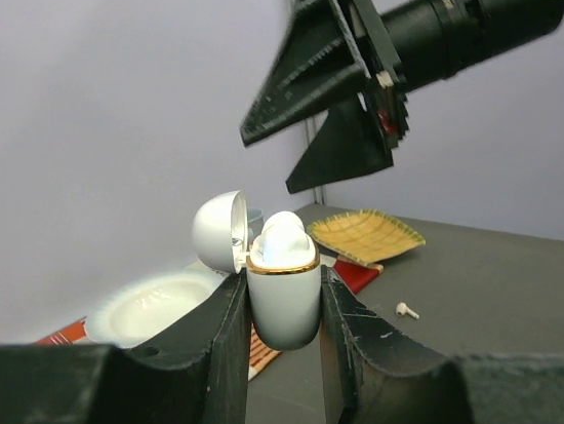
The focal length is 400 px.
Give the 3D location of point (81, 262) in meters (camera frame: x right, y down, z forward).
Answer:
(-0.345, 0.087, 0.684)

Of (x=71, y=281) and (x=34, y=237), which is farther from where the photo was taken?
(x=71, y=281)

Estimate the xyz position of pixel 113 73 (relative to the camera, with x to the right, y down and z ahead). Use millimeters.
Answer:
(-286, -235, 685)

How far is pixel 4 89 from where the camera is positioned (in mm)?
579

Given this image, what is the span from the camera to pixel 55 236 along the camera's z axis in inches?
25.61

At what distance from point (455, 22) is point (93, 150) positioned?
0.606m

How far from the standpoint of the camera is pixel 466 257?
0.664m

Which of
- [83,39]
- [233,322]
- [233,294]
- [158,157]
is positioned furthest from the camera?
[158,157]

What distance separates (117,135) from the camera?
0.703 metres

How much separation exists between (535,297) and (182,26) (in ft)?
2.441

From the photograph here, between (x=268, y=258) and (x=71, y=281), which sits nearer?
(x=268, y=258)

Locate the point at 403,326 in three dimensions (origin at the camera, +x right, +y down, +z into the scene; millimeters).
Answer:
(159, 150, 516)

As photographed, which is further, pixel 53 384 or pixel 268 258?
pixel 268 258

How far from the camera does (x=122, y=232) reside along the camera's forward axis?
28.79 inches

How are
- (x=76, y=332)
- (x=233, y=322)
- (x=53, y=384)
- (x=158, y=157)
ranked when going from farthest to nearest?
(x=158, y=157)
(x=76, y=332)
(x=233, y=322)
(x=53, y=384)

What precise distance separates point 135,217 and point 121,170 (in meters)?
0.089

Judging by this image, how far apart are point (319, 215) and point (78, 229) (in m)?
0.524

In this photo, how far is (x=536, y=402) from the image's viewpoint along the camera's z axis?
30mm

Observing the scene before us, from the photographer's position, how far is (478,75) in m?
0.729

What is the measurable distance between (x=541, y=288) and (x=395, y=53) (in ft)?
1.553

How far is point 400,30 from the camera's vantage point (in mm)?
250

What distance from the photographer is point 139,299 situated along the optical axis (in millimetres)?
641

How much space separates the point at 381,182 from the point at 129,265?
582mm
